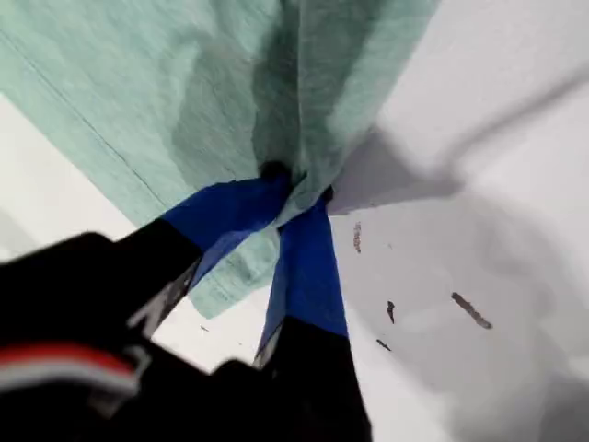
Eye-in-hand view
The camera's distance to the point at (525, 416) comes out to 16.7 centimetres.
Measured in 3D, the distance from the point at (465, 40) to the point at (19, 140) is 17.5 centimetres.
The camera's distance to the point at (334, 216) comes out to 14.7 centimetres.
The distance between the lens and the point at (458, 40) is 10.5 centimetres.
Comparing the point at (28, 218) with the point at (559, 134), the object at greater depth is the point at (28, 218).
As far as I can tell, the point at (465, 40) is 10.5 centimetres from the camera.
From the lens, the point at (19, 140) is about 19.0 centimetres away.
